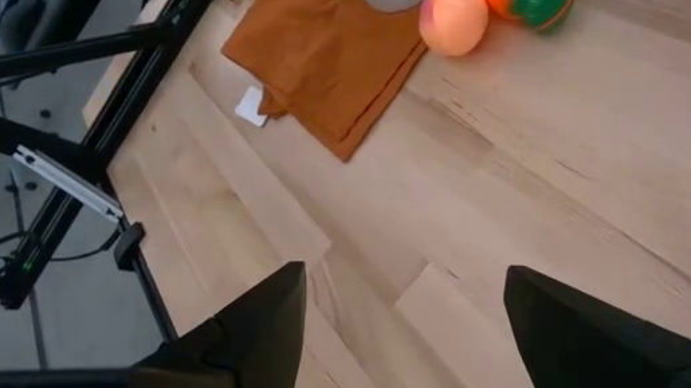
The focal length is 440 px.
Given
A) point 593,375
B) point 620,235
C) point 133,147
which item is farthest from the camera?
point 133,147

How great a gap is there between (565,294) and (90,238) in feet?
2.283

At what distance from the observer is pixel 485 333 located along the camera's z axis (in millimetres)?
273

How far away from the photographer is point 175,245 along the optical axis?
1.635ft

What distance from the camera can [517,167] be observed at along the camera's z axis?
29.1 cm

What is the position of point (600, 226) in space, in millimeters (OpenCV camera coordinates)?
(152, 19, 251)

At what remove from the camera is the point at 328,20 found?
43.5 cm

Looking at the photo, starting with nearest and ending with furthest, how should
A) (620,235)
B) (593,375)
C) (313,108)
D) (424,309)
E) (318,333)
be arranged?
(593,375)
(620,235)
(424,309)
(318,333)
(313,108)

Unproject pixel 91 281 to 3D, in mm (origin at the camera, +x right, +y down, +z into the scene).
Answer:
(-1392, 481, 2403)

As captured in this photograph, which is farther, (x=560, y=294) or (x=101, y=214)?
(x=101, y=214)

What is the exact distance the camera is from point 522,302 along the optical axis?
0.318 ft

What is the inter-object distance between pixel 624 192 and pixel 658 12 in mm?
118

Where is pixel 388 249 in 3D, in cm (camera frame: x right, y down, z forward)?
(3.3, 4.3, 33.3)

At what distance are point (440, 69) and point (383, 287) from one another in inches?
7.09

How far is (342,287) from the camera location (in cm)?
34.9

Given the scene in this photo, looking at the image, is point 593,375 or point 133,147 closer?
point 593,375

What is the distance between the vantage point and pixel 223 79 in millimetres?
533

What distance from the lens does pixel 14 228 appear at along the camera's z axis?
112.58 inches

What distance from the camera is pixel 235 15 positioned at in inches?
21.95

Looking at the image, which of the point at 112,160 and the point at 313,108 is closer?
the point at 313,108

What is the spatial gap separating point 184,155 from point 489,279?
0.401m

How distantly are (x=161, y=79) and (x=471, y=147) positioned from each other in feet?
1.592

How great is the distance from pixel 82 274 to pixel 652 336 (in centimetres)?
290.1
